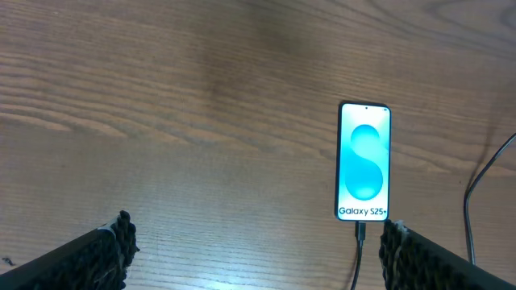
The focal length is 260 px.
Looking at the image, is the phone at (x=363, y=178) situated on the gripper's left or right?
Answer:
right
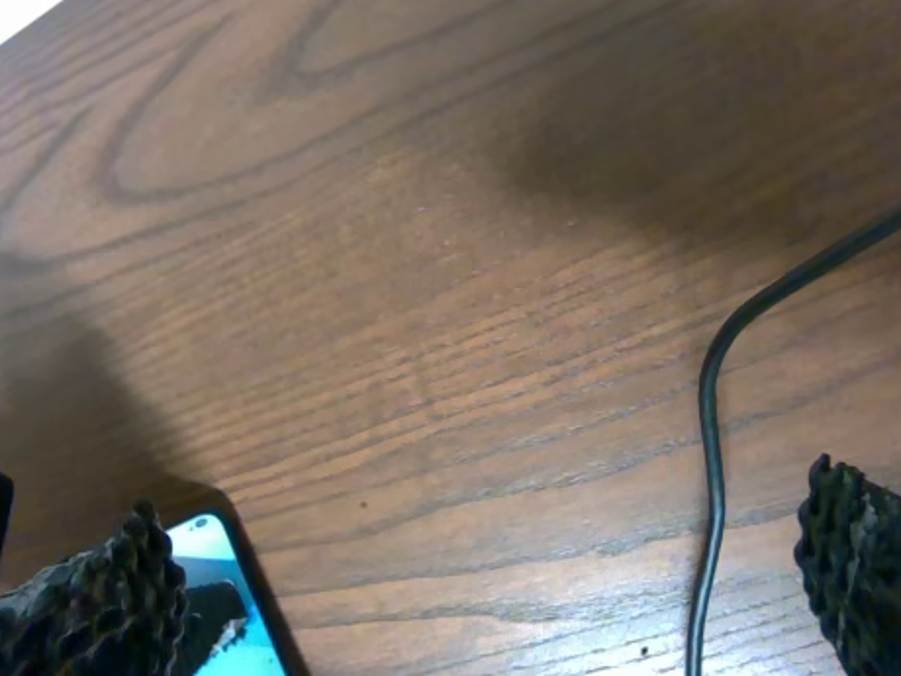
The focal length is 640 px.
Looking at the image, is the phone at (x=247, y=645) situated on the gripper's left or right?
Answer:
left
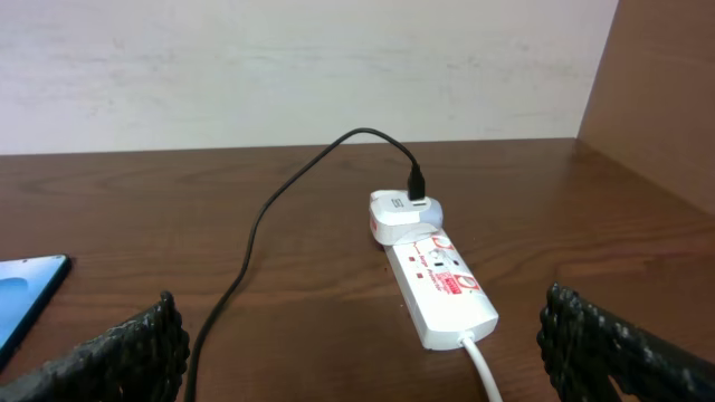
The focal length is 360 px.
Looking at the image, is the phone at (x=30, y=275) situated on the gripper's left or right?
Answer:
left
